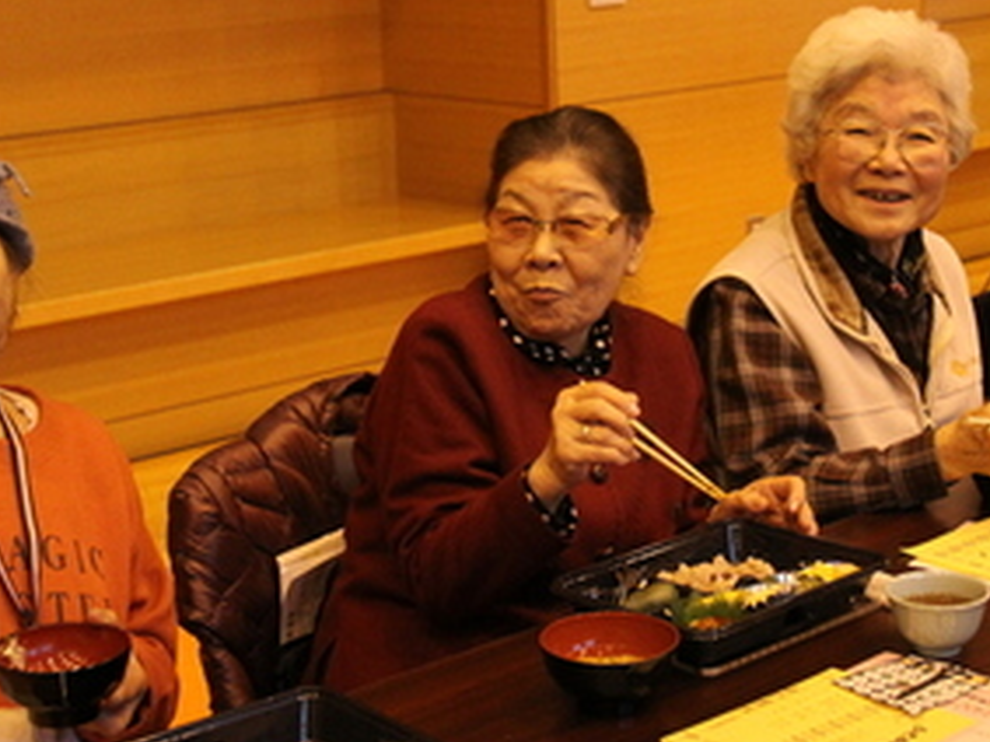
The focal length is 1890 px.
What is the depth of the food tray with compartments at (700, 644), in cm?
188.0
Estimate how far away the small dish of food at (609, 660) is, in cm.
168.5
